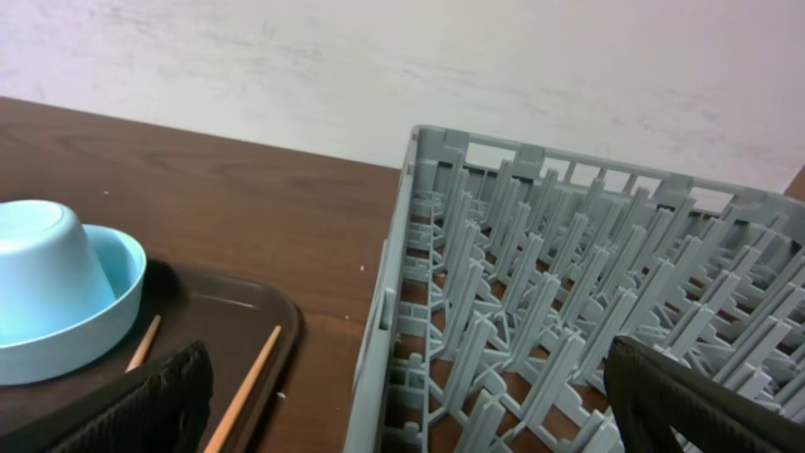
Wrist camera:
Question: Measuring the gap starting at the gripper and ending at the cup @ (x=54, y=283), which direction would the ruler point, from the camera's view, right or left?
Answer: Left

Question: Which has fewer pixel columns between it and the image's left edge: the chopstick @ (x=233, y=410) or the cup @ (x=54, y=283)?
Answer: The cup

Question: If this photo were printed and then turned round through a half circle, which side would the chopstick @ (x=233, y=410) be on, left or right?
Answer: Right

